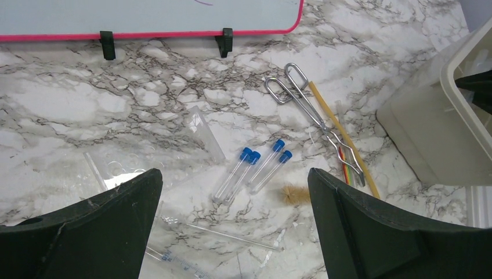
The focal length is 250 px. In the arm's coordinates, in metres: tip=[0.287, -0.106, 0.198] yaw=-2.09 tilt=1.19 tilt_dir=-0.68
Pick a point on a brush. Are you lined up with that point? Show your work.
Brush: at (296, 197)
Where the gripper would land if lowered vertically: (188, 196)
Error right in the image ≈ 0.154 m
Error up in the image ≈ 0.002 m
Image right, in the arm's axes = (cos(yaw), sin(yaw)) = (cos(-2.09), sin(-2.09)) = (-0.496, -0.868)
Image up, in the arm's axes = (-sin(yaw), cos(yaw)) = (0.868, -0.496)
Move = error right × image right + error up × image up = 0.154 × (-0.496, -0.868) + 0.002 × (0.868, -0.496) = (-0.075, -0.135) m
Target = tip + move = (0.287, -0.106) + (-0.075, -0.135) = (0.212, -0.241) m
Distance to move = √((-0.075)² + (-0.135)²) = 0.154 m
Lined up (within 0.02 m)? 0.154 ≥ 0.02, so no
